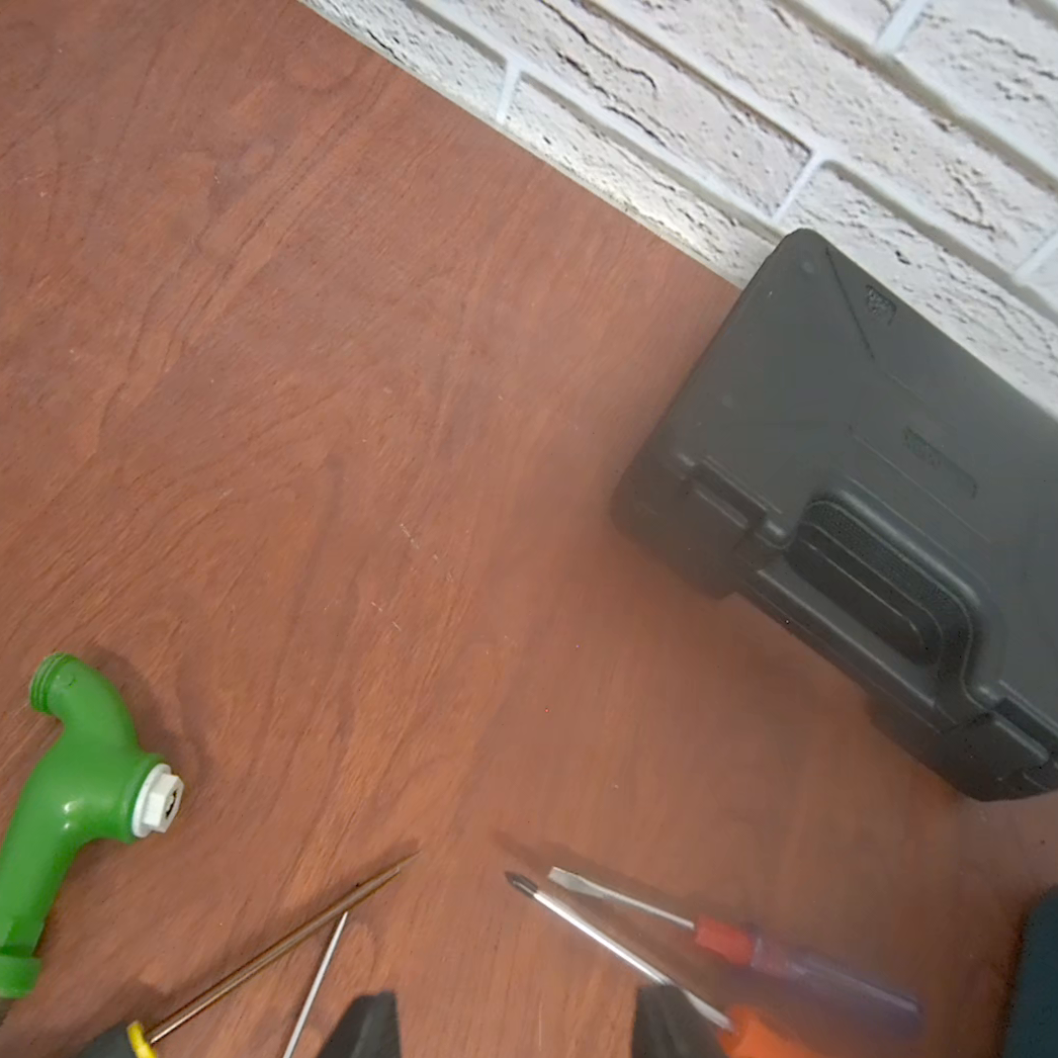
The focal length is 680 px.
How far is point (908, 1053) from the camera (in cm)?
28.5
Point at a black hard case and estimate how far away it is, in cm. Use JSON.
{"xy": [851, 482], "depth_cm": 30.1}
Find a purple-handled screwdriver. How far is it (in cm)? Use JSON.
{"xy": [735, 942], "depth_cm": 28.0}
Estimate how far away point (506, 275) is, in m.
0.379
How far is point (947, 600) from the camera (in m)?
0.300
